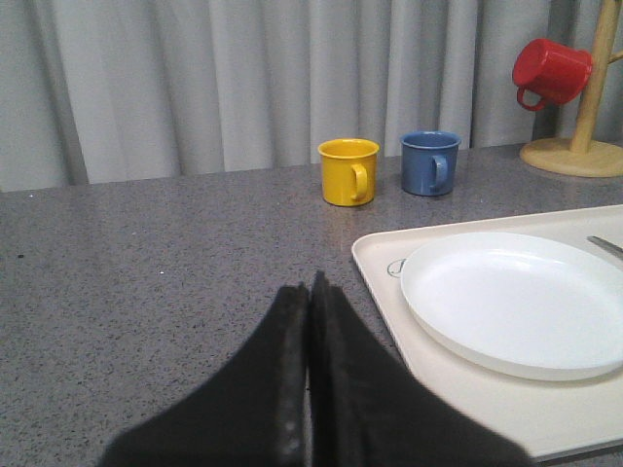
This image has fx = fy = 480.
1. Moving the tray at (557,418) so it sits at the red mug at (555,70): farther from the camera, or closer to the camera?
farther
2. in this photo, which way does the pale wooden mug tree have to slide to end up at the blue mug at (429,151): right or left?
left
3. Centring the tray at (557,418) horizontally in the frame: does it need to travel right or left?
left
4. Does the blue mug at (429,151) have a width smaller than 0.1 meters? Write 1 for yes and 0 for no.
1
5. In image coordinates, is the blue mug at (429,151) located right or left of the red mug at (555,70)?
left
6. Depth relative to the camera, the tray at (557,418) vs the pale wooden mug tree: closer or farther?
closer
